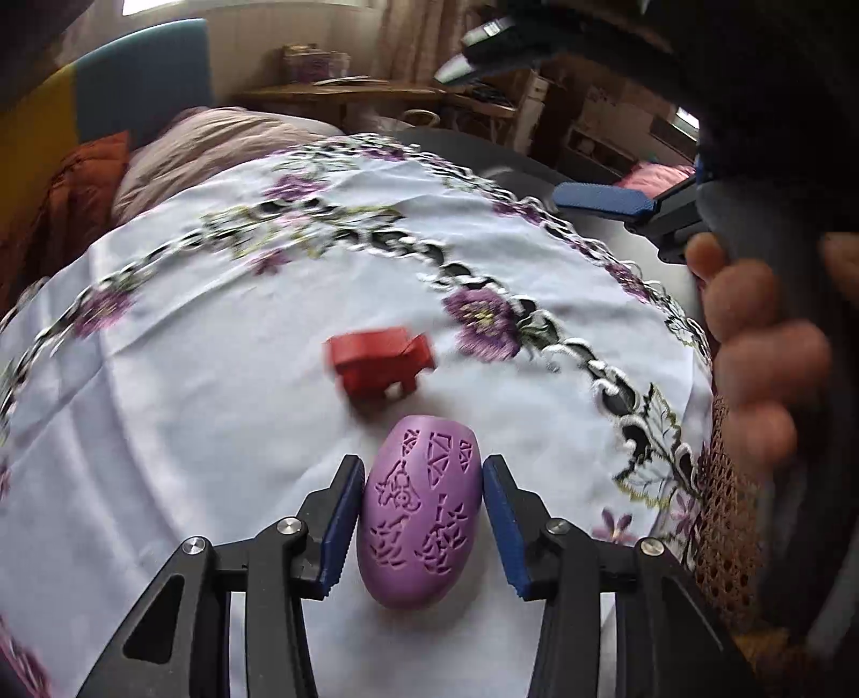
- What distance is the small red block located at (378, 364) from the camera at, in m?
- Estimated at 0.138 m.
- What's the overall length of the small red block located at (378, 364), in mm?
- 44 mm end to end.
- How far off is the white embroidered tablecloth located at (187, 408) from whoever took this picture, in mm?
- Close to 134 mm.
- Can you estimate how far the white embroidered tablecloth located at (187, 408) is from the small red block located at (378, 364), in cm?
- They're about 10.1 cm apart.
